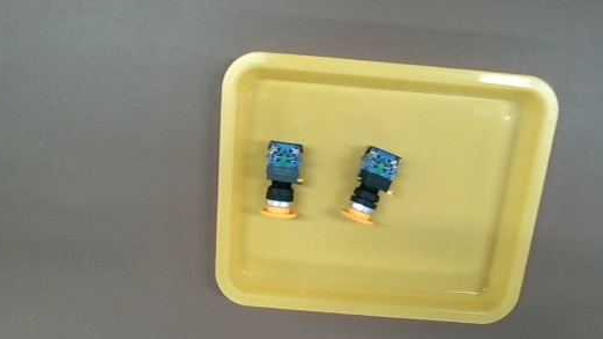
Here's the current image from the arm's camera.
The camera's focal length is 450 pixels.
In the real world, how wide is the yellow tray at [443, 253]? 332 mm.
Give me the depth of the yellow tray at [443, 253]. 505 mm.
